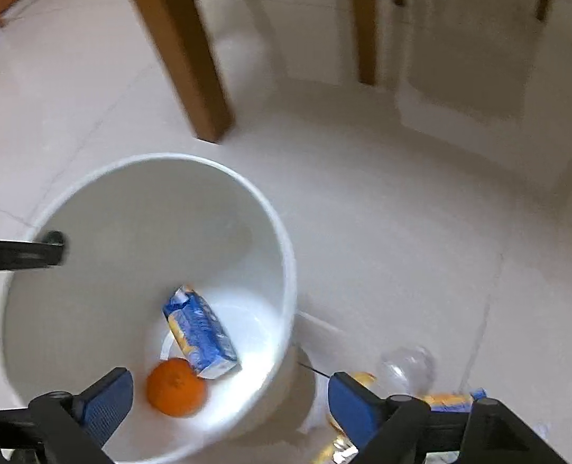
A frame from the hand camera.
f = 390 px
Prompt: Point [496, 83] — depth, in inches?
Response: 24.0

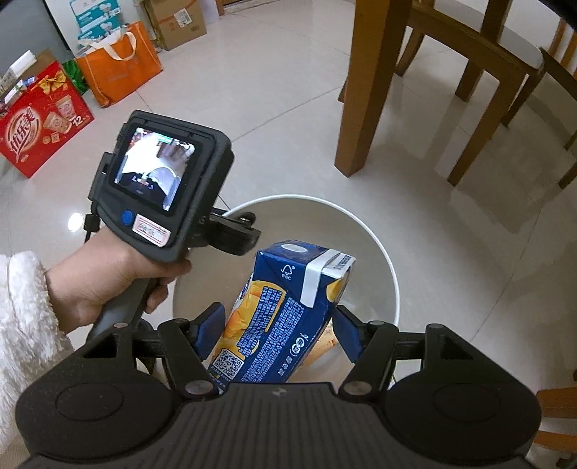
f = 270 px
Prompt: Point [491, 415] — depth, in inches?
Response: 1.5

